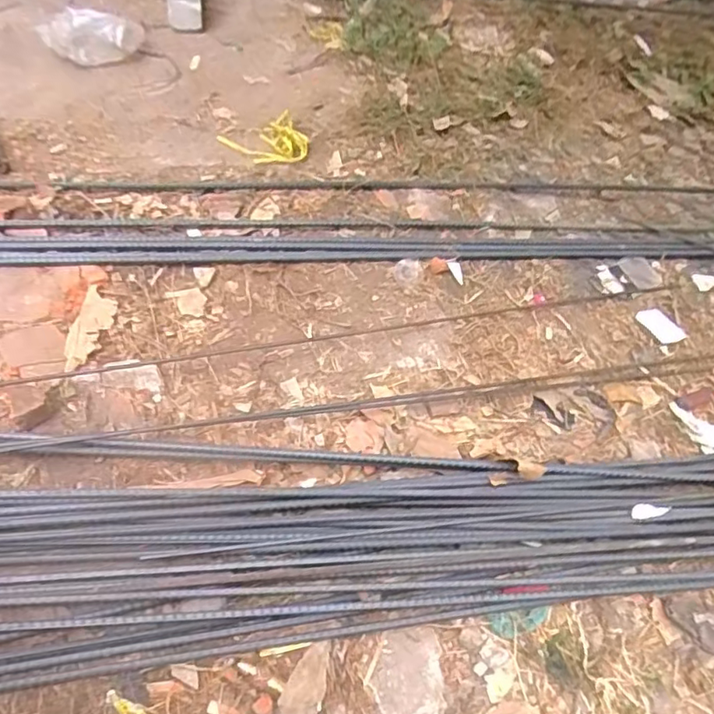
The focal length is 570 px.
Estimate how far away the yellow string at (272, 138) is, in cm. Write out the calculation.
Opposite edges: (219, 143), (291, 117)
Actual size ≈ 13.8 cm
Size in pixels = √((291 − 219)² + (143 − 117)²) = 77 px
Depth = focal length × actual size / size in pixels = 570 × 13.8 / 77 = 102.2 cm
